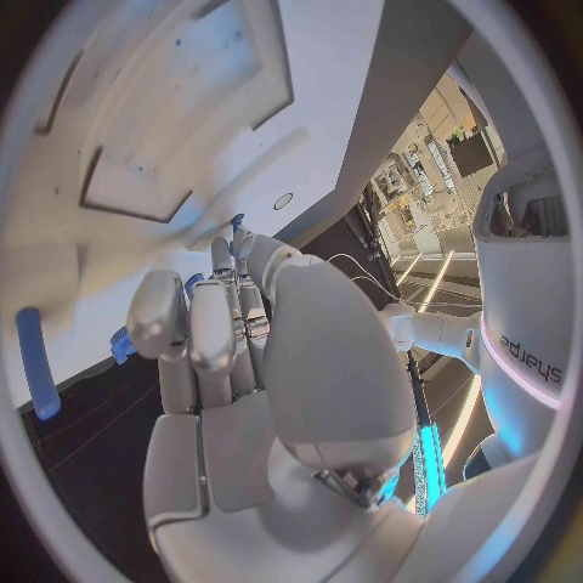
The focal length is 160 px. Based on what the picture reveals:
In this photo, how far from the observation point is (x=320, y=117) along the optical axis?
0.272 ft

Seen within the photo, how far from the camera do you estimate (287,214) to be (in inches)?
8.34

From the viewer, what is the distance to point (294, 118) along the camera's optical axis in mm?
74

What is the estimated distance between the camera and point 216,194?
0.296ft

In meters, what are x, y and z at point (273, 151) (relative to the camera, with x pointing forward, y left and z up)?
(0.089, 0.008, 0.071)

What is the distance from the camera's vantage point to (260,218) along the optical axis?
16.6cm

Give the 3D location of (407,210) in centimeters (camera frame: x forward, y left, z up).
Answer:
(244.6, -228.0, 120.9)

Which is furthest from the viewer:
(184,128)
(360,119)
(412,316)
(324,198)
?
(412,316)

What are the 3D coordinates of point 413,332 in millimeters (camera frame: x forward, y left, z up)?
(389, -372, -97)

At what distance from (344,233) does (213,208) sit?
26.47 inches

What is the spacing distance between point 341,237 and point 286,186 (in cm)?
59.9

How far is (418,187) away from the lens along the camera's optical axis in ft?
7.114

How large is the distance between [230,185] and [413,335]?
530 millimetres

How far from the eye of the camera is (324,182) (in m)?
0.196

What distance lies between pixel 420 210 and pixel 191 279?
3611mm

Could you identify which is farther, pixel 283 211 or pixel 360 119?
pixel 283 211

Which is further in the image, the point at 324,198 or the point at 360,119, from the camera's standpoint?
the point at 324,198

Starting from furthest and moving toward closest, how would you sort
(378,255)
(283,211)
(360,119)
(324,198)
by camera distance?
(378,255)
(324,198)
(283,211)
(360,119)

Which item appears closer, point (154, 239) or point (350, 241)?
point (154, 239)

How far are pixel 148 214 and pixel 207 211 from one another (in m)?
0.053

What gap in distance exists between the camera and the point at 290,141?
0.297 feet

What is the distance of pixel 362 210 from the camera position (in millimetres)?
683

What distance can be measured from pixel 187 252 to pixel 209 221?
3.4 cm
